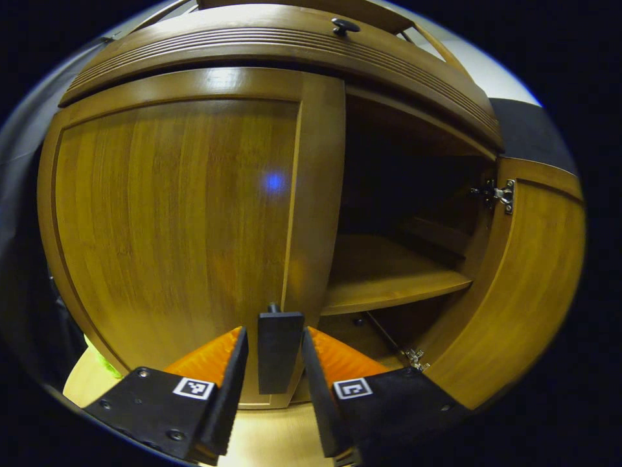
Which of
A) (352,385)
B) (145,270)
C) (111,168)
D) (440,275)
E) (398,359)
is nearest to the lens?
(352,385)

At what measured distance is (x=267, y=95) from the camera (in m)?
0.104

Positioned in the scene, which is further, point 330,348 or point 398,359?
point 398,359

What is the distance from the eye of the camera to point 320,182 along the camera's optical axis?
0.134 m

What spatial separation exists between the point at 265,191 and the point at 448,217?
1.061 ft

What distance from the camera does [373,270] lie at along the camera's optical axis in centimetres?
26.4

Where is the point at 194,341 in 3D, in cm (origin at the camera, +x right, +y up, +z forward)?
(-11.0, -12.2, 15.4)

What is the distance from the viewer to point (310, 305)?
16.8cm

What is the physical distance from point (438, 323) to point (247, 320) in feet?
1.135

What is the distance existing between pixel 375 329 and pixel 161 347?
488mm

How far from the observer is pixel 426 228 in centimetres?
35.8

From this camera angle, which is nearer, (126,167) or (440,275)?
(126,167)

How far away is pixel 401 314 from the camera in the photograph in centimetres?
40.9

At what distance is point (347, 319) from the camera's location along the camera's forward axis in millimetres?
524

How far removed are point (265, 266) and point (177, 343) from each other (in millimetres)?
141

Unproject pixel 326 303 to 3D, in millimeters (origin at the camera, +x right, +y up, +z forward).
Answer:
(16, -72, 179)

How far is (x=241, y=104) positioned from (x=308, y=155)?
5.9cm

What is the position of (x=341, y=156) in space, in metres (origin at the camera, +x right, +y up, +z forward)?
(0.023, 0.059, 0.133)

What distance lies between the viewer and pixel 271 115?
111 mm

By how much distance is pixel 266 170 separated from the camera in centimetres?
12.3

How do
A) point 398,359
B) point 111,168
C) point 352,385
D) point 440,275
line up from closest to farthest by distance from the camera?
1. point 352,385
2. point 111,168
3. point 440,275
4. point 398,359

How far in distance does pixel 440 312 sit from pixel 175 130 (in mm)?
455

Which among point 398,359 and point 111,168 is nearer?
point 111,168
